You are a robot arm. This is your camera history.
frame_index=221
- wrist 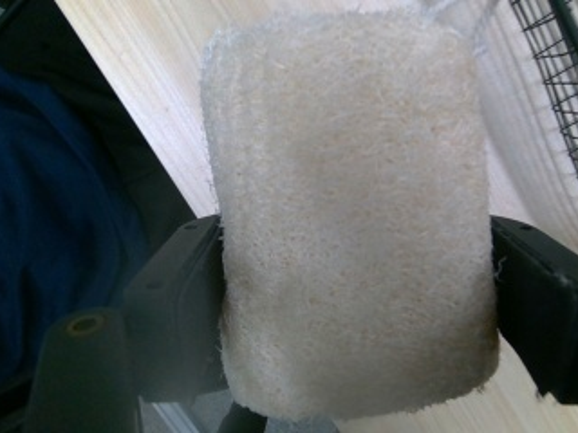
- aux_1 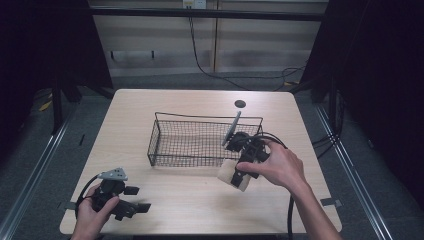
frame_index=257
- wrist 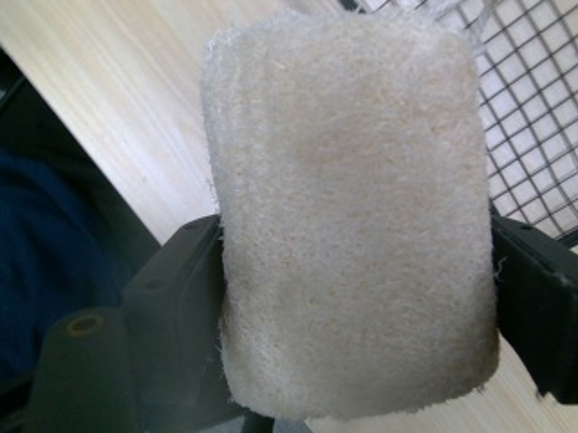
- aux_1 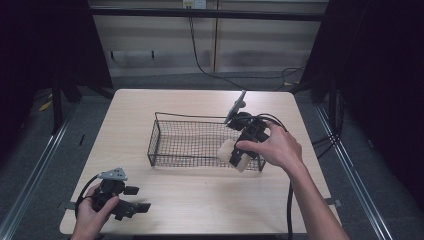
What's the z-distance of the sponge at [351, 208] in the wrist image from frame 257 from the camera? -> 2.8 in
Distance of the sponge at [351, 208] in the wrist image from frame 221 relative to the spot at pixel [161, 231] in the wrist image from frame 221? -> 11.0 in
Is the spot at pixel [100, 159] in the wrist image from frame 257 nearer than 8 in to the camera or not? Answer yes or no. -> No
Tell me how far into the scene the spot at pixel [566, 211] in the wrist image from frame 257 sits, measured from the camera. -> 8.5 in
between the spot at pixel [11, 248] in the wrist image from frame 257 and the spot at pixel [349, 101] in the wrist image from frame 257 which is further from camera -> The spot at pixel [11, 248] in the wrist image from frame 257
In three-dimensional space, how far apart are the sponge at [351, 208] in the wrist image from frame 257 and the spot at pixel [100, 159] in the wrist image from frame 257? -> 10.6 in
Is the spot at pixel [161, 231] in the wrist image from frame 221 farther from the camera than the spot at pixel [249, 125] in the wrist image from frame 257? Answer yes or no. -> Yes
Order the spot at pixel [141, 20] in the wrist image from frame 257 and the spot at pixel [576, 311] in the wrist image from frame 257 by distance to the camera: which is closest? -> The spot at pixel [576, 311] in the wrist image from frame 257
